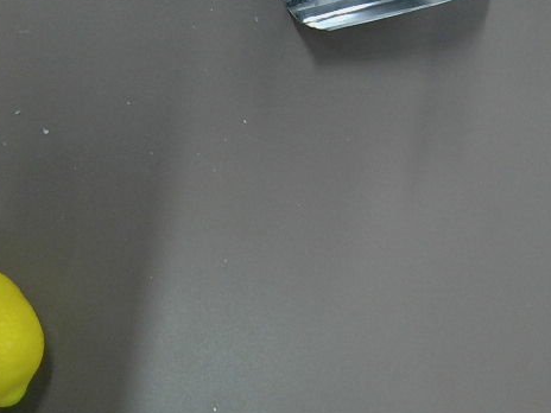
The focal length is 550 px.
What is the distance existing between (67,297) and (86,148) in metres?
0.09

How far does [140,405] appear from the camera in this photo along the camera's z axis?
0.35 m

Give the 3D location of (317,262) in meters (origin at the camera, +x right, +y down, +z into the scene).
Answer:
(0.026, 0.035, 0.343)

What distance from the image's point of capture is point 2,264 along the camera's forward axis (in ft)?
1.11

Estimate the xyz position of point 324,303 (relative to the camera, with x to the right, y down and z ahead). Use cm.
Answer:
(3.1, 6.1, 34.6)

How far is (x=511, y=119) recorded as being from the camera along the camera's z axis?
1.112 feet

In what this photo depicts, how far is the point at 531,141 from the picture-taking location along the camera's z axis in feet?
1.12

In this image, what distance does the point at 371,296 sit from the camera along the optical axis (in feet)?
1.14

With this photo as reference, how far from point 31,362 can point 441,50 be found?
29.8 cm

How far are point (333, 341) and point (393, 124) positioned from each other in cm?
14.2

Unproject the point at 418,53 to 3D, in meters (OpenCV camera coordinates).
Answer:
(0.089, -0.095, 0.334)

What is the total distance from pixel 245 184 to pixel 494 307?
17.8 cm

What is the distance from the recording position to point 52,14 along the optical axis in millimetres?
328

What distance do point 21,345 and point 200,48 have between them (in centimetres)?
19.3

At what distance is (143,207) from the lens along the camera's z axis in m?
0.34

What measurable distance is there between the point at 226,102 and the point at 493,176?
174 millimetres

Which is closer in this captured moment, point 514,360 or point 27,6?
point 27,6

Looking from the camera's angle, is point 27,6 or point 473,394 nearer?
point 27,6

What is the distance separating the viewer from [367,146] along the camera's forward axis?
338mm

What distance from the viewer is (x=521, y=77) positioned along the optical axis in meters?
0.34
